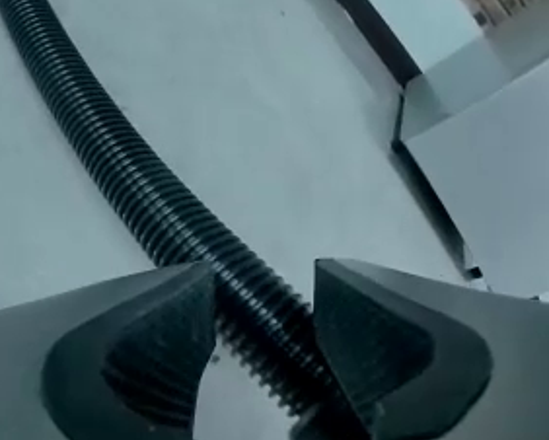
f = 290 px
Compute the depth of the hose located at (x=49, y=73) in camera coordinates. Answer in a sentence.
From the viewpoint of this photo, the hose located at (x=49, y=73) is 13.9 centimeters away.

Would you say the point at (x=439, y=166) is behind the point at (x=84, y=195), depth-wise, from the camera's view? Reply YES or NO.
YES

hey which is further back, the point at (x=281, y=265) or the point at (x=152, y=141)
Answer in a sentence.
Between the point at (x=281, y=265) and the point at (x=152, y=141), the more distant from the lens is the point at (x=281, y=265).

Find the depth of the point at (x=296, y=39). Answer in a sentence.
From the lens, the point at (x=296, y=39) is about 48.0 centimeters away.

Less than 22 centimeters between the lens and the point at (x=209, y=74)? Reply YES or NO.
NO

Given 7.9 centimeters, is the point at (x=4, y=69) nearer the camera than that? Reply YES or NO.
NO

